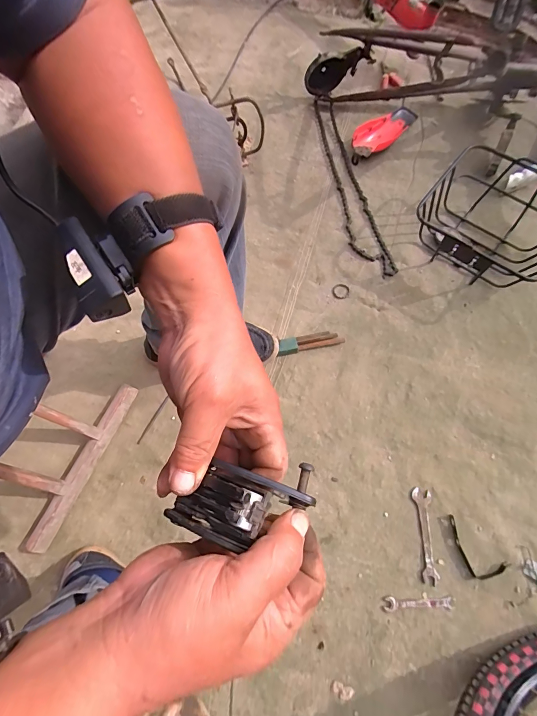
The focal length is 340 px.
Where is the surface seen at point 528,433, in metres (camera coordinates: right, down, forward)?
(0.481, 0.140, 0.639)

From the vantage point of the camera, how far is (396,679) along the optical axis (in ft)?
1.777

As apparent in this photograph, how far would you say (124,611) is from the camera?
0.174 m

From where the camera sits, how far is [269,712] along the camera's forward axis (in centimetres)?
53.8

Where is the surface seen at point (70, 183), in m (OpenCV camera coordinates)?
(-0.157, -0.138, 0.273)

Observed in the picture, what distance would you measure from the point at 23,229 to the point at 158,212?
0.544 ft

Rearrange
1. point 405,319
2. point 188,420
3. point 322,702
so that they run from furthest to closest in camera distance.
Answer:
point 405,319, point 322,702, point 188,420

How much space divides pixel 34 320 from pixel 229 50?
1.092 metres

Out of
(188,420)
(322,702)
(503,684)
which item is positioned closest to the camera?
(188,420)

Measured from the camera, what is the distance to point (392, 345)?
704mm

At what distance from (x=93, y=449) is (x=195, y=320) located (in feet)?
1.787

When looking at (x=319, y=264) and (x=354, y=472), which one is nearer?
(x=354, y=472)

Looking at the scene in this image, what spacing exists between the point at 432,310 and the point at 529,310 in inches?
7.56

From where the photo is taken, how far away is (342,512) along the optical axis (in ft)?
2.030

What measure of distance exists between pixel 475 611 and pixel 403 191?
825 mm

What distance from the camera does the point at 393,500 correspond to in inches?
24.45

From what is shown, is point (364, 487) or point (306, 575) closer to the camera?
point (306, 575)

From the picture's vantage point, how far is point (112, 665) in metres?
0.158

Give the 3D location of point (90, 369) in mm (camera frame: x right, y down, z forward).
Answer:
(-374, 24, 726)

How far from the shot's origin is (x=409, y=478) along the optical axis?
628mm

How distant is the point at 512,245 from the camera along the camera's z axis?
71.5 cm

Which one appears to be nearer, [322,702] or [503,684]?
[503,684]

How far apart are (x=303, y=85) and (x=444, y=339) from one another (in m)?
0.766
